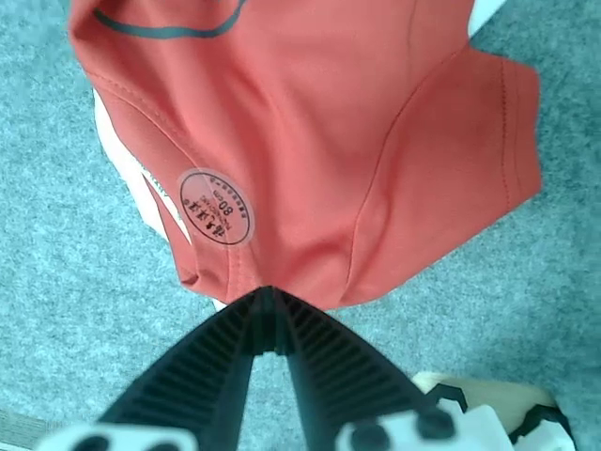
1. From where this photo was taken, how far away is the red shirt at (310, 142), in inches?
7.1 in
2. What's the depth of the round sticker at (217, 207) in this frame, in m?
0.171 m
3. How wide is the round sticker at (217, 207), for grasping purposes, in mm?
22 mm
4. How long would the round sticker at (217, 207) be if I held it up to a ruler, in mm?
36 mm
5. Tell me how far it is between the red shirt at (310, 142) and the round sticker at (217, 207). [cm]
4.8 cm
